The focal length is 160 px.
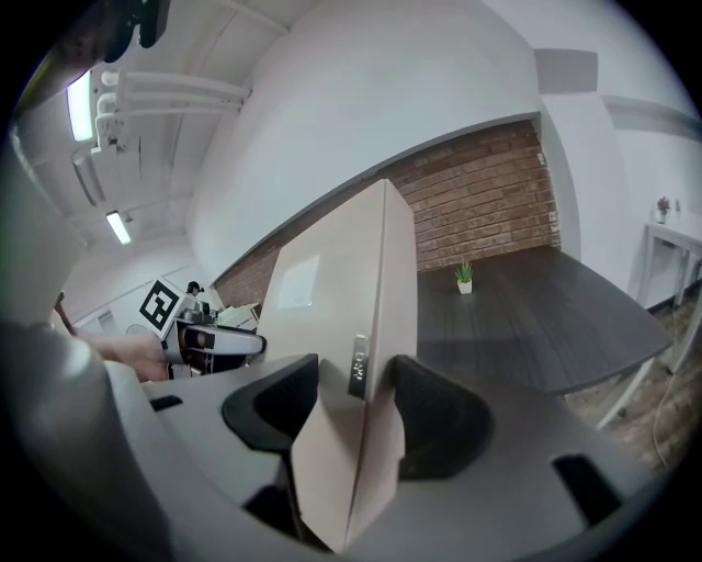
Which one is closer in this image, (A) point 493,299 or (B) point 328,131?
(A) point 493,299

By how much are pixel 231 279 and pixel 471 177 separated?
11.179 ft

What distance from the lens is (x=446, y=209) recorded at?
0.798 meters

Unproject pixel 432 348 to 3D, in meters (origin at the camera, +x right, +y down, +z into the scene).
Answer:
(0.217, 0.200, 0.416)

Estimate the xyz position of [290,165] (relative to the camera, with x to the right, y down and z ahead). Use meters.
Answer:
(-0.454, -0.782, 0.988)

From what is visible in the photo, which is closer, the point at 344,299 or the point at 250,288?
the point at 344,299

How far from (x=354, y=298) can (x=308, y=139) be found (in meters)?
1.186

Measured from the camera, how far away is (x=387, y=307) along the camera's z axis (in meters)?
0.102

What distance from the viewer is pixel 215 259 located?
230.3 cm

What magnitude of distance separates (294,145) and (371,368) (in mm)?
1319

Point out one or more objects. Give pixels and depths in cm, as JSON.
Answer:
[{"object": "folder", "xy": [351, 319], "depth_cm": 10.6}]

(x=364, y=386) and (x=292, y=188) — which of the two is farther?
(x=292, y=188)

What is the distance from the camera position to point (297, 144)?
89.6 centimetres

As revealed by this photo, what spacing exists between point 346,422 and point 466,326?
1.608 feet

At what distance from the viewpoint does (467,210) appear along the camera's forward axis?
0.747 m

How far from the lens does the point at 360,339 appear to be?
0.323 feet

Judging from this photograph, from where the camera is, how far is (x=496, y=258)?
718 mm

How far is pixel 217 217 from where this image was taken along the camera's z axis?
70.60 inches
